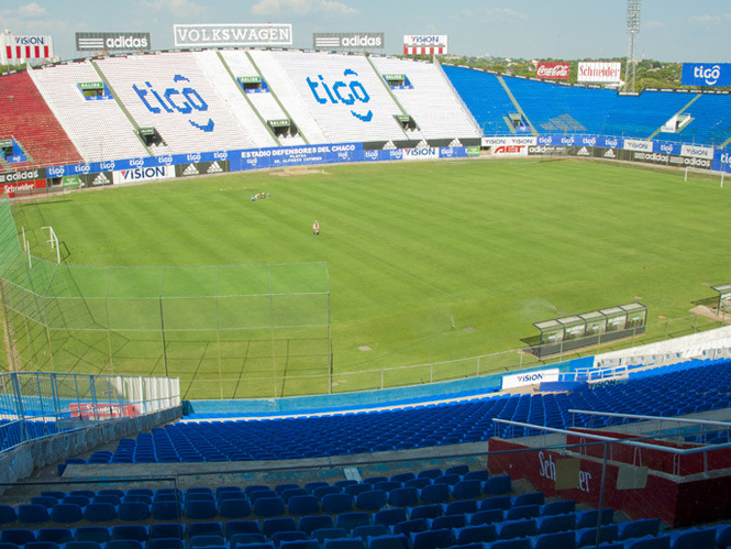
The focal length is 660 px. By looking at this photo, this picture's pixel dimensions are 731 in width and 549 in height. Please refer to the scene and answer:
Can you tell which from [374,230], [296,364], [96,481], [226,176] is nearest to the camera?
[96,481]

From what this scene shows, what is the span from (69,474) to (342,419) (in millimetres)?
8075

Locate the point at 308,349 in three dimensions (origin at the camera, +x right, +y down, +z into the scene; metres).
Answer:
(-2.11, 2.74, 24.27)

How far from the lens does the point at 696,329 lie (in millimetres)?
26919

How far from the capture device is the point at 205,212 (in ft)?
148

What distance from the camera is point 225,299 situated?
25275 millimetres

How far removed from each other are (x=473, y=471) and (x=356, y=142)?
62091mm

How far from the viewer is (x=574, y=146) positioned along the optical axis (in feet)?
240

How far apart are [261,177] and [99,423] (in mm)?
47027

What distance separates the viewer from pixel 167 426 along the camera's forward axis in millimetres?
17845

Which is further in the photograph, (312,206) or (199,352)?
(312,206)

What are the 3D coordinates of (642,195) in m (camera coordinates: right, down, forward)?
(21.43, -6.16, 52.26)

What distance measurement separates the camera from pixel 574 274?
108 ft

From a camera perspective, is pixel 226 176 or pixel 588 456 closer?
pixel 588 456

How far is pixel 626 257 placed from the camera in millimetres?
35587

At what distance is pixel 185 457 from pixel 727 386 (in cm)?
1319

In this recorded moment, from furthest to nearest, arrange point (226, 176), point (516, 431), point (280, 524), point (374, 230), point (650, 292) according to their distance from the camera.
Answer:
point (226, 176)
point (374, 230)
point (650, 292)
point (516, 431)
point (280, 524)

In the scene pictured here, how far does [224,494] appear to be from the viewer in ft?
29.1

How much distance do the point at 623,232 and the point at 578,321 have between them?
58.5 feet

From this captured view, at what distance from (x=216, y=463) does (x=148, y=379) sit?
936 cm

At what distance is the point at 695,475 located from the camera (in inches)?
296

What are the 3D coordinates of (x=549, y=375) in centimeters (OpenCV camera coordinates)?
(614, 338, 2258)

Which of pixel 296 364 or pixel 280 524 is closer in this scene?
pixel 280 524
